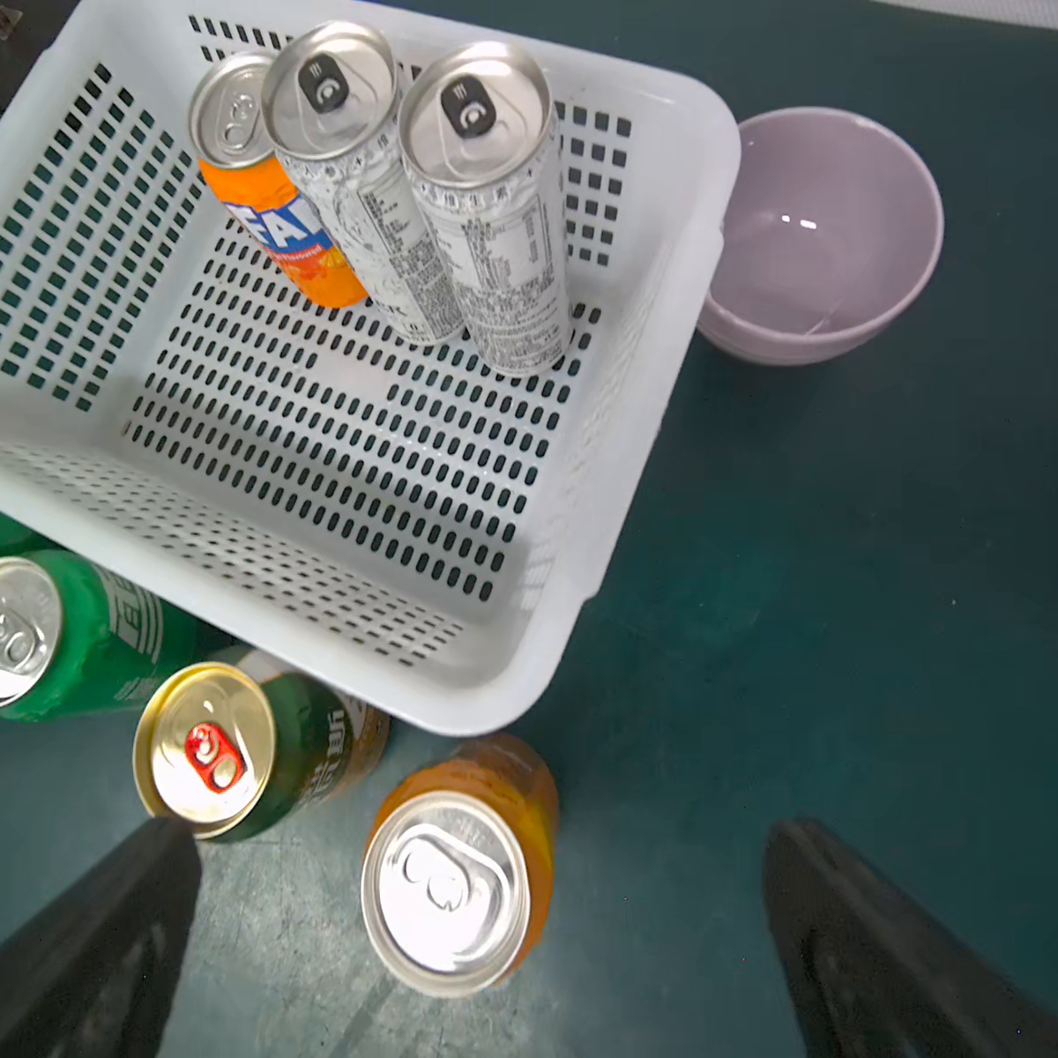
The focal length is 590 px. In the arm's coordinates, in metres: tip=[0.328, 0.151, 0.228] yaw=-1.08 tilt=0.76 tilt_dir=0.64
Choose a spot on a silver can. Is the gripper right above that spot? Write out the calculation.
Silver can: at (477, 115)
Where the gripper would land: (520, 773)
Offset right in the picture ≈ -0.007 m
Offset up in the picture ≈ 0.206 m
Picture right, in the arm's axes = (cos(yaw), sin(yaw)) = (cos(-1.08), sin(-1.08)) = (0.471, -0.882)
Picture up, in the arm's axes = (-sin(yaw), cos(yaw)) = (0.882, 0.471)
Move = offset right · picture right + offset up · picture up = -0.007 · (0.471, -0.882) + 0.206 · (0.882, 0.471) = (0.178, 0.103) m
New position = tip + move = (0.328, 0.151) + (0.178, 0.103) = (0.506, 0.254) m
Distance to move = √(0.178² + 0.103²) = 0.206 m
Lined up (within 0.02 m)? 0.206 ≥ 0.02, so no
